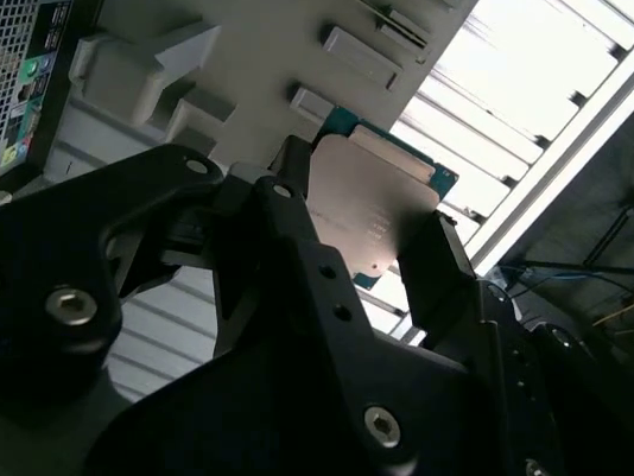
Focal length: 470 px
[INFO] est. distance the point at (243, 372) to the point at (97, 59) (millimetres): 182
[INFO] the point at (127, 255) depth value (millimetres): 91
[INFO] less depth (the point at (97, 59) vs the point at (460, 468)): point at (460, 468)
